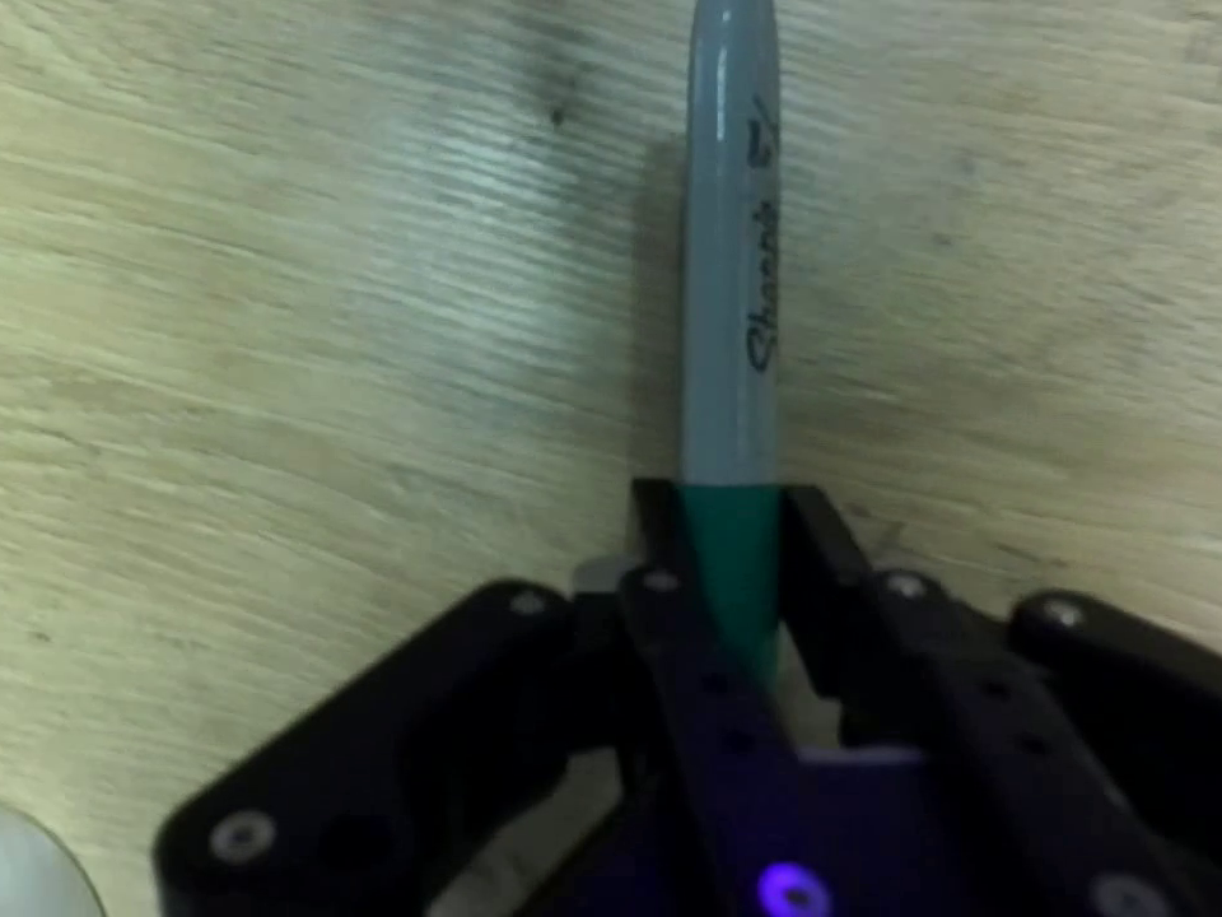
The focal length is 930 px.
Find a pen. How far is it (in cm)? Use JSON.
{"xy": [733, 142], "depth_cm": 15.6}
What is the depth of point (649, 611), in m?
0.12
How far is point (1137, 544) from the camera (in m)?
0.20
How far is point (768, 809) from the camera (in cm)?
7.8
